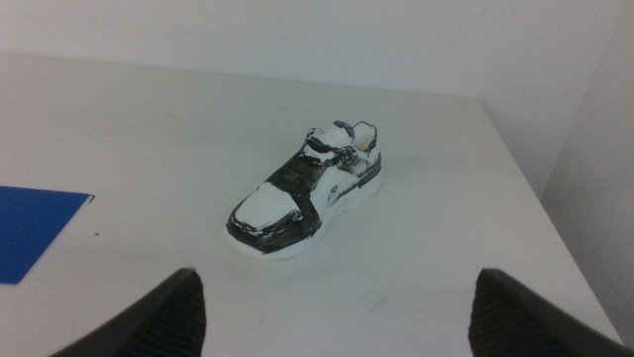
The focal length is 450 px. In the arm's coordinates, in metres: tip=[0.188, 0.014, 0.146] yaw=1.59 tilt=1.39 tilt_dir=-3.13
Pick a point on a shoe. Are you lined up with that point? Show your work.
Shoe: pixel (327, 179)
Spot straight below the gripper: below the image
Offset right in the image ≈ 0.004 m
Offset up in the image ≈ 0.212 m
Image right, in the arm's axes = (cos(yaw), sin(yaw)) = (cos(1.59), sin(1.59)) = (-0.019, 1.000)
Image up, in the arm's axes = (-sin(yaw), cos(yaw)) = (-1.000, -0.019)
Move = offset right × image right + offset up × image up = 0.004 × (-0.019, 1.000) + 0.212 × (-1.000, -0.019) = (-0.212, 0.000) m
New position = tip + move = (0.188, 0.014) + (-0.212, 0.000) = (-0.024, 0.014) m
Distance to move = √((-0.212)² + 0.000²) = 0.212 m
Lined up (within 0.02 m)? 0.212 ≥ 0.02, so no
